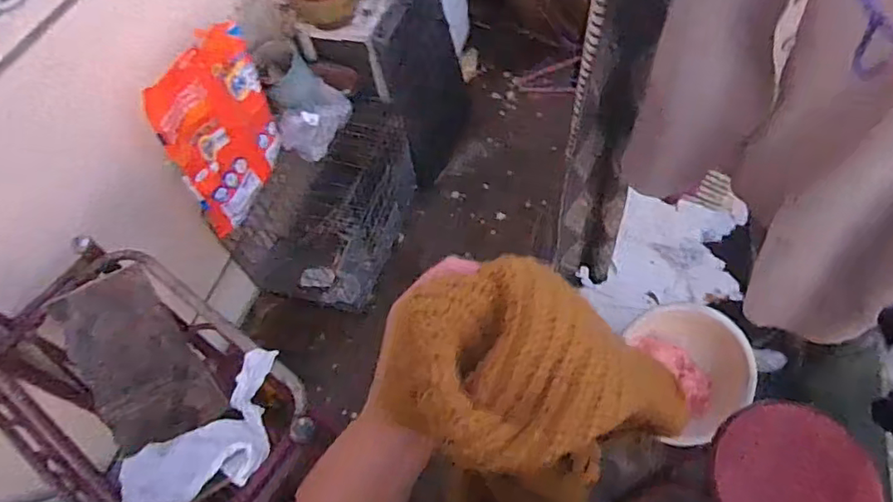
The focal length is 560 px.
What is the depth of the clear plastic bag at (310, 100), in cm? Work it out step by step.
Edge pixels: (324, 81), (282, 147)
Real size ≈ 20.9 cm
Size in pixels = √((324 − 282)² + (147 − 81)²) = 78 px
Distance = focal length × real size ÷ size in pixels = 560 × 20.9 ÷ 78 = 150.1 cm
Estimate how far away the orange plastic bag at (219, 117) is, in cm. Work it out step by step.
Edge pixels: (233, 22), (220, 237)
Real size ≈ 49.5 cm
Size in pixels = √((233 − 220)² + (237 − 22)²) = 215 px
Distance = focal length × real size ÷ size in pixels = 560 × 49.5 ÷ 215 = 128.9 cm
